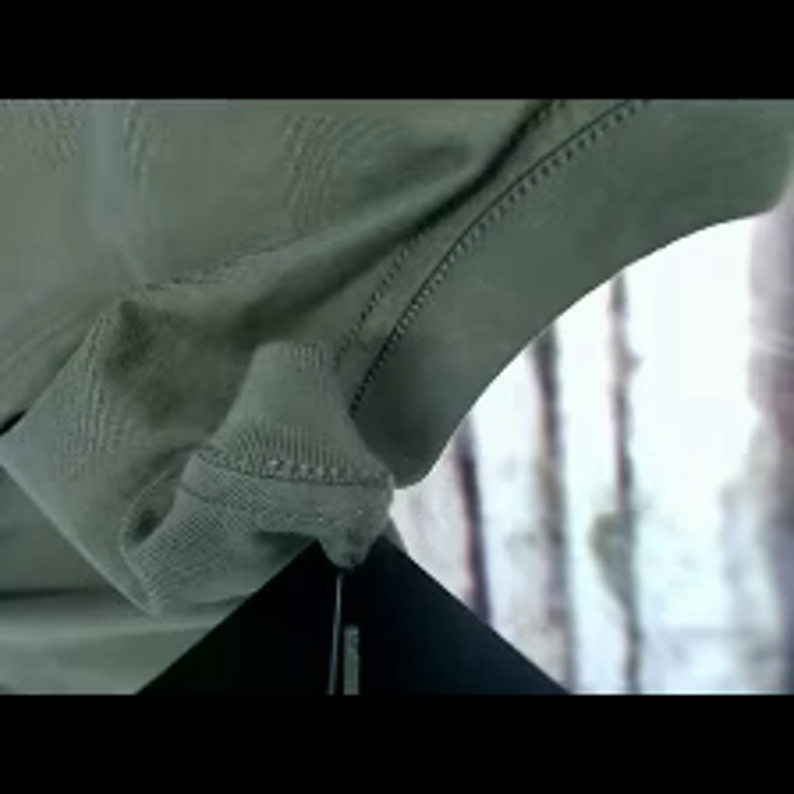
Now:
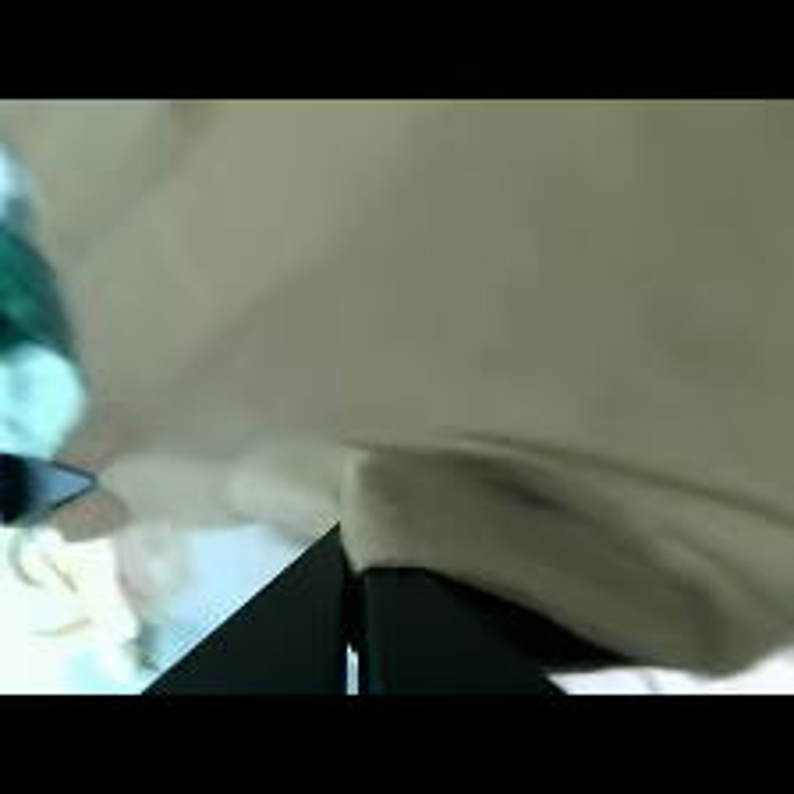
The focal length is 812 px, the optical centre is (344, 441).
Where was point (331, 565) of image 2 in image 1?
on the gripper
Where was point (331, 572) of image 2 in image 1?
on the gripper
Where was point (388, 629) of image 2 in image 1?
on the gripper
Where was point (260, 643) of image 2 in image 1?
on the gripper
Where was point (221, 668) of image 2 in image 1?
on the gripper
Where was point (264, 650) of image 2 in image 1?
on the gripper
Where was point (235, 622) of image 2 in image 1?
on the gripper
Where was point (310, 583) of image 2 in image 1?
on the gripper
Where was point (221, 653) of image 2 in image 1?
on the gripper
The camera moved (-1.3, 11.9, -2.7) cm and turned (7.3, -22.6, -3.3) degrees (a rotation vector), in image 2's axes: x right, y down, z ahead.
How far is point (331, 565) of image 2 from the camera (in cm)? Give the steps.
Match in image 1: it moves with the camera, so can't triangulate
Depth by eye ≈ 17.0 cm
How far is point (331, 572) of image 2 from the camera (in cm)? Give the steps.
Match in image 1: it moves with the camera, so can't triangulate
Depth by eye ≈ 16.7 cm
